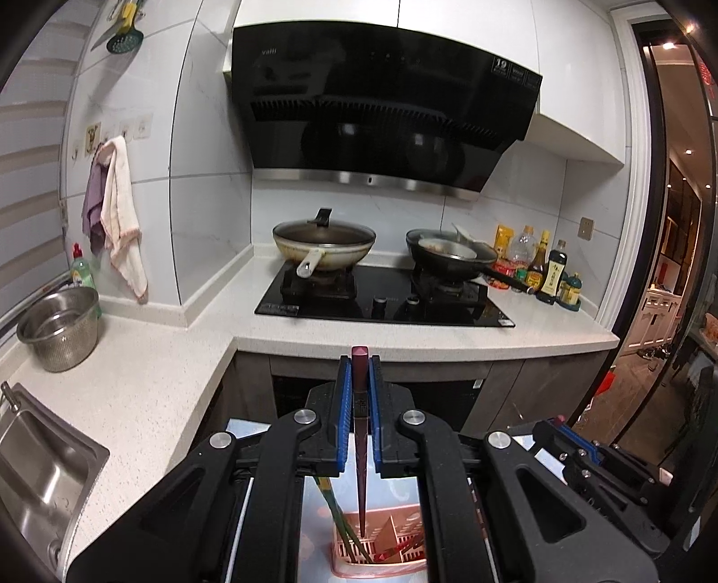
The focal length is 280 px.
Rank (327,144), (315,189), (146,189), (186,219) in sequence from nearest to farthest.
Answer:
1. (146,189)
2. (186,219)
3. (327,144)
4. (315,189)

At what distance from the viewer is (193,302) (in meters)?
0.602

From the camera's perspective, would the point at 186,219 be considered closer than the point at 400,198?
Yes

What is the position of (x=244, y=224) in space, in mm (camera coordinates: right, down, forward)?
(-444, -257, 981)

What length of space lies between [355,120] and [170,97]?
569 millimetres

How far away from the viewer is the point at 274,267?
1005mm

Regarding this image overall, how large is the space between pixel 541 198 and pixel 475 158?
50.9 cm

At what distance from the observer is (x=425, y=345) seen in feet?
2.097

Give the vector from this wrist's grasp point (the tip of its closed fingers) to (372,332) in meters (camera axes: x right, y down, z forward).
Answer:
(0.032, 0.066, 0.539)

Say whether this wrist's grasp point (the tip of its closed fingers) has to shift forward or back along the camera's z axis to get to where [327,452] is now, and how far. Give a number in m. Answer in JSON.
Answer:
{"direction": "back", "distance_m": 0.065}

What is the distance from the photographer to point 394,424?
3.00 inches

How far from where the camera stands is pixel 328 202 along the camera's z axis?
104.9 centimetres

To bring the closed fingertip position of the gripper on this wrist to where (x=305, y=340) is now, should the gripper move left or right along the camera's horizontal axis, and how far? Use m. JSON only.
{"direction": "left", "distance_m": 0.120}

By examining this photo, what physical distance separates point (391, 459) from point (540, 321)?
967 millimetres

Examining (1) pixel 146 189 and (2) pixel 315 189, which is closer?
(1) pixel 146 189

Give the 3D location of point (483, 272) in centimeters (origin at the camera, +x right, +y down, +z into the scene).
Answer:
(36.2, -5.3, 75.4)

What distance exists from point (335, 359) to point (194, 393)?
328 millimetres

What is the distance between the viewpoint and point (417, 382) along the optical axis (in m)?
0.688

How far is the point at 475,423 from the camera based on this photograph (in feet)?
2.601

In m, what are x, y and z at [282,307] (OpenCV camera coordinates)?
(-0.207, 0.044, 0.717)

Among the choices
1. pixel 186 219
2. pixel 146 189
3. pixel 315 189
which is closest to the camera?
pixel 146 189

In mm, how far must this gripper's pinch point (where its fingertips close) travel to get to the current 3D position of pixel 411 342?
533

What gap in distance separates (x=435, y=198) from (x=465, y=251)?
35.8 centimetres

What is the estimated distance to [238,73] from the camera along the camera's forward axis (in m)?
0.528

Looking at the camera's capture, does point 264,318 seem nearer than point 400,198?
Yes

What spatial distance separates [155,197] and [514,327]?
3.344 ft

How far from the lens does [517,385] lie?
2.407 ft
